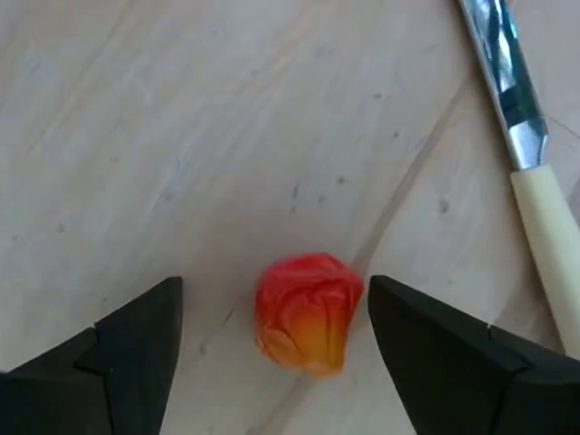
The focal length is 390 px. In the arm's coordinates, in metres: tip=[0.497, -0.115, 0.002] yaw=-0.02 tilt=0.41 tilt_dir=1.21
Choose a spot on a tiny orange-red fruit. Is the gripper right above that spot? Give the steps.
Tiny orange-red fruit: pixel (308, 311)
Going straight down, the gripper lands at: (273, 289)
Error right in the image: about 0.004 m
Error up in the image: about -0.003 m
Image right, in the arm's axes = (cos(yaw), sin(yaw)) = (cos(-0.02), sin(-0.02)) = (1.000, -0.020)
Image up, in the arm's axes = (-sin(yaw), cos(yaw)) = (0.020, 1.000)
Move = error right * image right + error up * image up = 0.004 * (1.000, -0.020) + (-0.003) * (0.020, 1.000) = (0.004, -0.003) m
Goal = tip + move = (0.497, -0.115) + (0.004, -0.003) = (0.501, -0.118) m
Distance to move = sqrt(0.004^2 + (-0.003)^2) = 0.005 m
Lined up (within 0.02 m)? 0.005 < 0.02, so yes
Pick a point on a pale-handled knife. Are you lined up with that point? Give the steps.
Pale-handled knife: pixel (543, 230)
Going straight down, the gripper lands at: (273, 289)
Error right in the image: about 0.078 m
Error up in the image: about 0.016 m
Image right, in the arm's axes = (cos(yaw), sin(yaw)) = (cos(-0.02), sin(-0.02)) = (1.000, -0.020)
Image up, in the arm's axes = (-sin(yaw), cos(yaw)) = (0.020, 1.000)
Move = error right * image right + error up * image up = 0.078 * (1.000, -0.020) + 0.016 * (0.020, 1.000) = (0.078, 0.014) m
Goal = tip + move = (0.497, -0.115) + (0.078, 0.014) = (0.575, -0.101) m
Distance to move = sqrt(0.078^2 + 0.014^2) = 0.079 m
Lined up (within 0.02 m)? 0.079 >= 0.02, so no
